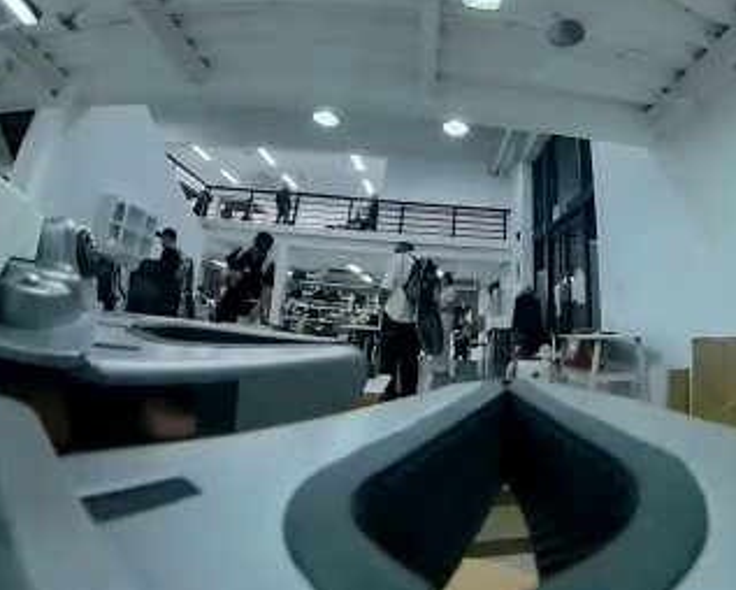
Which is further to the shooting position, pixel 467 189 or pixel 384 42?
pixel 467 189

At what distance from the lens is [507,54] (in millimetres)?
1853

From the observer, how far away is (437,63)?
2.112 metres

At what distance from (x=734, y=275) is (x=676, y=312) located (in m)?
0.658

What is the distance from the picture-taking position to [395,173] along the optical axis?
17.656 feet

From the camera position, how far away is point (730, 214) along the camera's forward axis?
1.320 metres

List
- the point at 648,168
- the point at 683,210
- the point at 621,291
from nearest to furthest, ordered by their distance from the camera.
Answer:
1. the point at 683,210
2. the point at 648,168
3. the point at 621,291

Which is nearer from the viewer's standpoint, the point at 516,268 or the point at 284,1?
the point at 284,1

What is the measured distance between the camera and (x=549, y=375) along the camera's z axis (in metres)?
2.615

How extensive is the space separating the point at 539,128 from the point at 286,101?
2058 mm

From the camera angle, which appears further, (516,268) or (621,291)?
(516,268)

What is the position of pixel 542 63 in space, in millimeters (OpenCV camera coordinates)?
(1104, -1579, 1846)

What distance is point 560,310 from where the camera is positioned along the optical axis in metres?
4.871

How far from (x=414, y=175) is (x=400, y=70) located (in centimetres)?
306.5

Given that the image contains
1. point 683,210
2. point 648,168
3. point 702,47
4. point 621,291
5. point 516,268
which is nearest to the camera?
point 702,47

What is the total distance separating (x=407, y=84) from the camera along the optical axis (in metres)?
2.315

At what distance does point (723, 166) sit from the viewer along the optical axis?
1310mm

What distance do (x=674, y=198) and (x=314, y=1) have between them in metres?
2.895

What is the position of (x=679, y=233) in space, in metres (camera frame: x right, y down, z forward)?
(2.220, -0.350, 1.856)

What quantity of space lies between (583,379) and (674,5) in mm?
2769

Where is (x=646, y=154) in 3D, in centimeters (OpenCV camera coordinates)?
(231.7, -113.9, 216.5)

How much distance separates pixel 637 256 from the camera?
2478 millimetres

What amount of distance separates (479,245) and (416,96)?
3243mm
